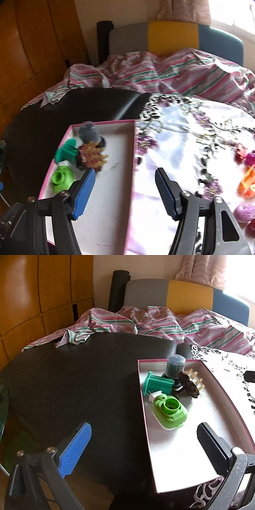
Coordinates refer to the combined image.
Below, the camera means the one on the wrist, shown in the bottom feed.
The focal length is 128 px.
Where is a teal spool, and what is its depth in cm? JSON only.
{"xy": [158, 384], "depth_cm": 26.5}
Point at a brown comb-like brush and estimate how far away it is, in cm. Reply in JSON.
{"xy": [189, 385], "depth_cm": 24.6}
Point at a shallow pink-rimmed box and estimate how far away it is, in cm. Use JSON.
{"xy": [186, 447], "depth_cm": 19.0}
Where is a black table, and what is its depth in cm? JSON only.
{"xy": [72, 385], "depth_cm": 30.4}
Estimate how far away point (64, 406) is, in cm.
25.0
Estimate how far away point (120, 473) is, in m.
0.159
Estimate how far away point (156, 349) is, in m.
0.468
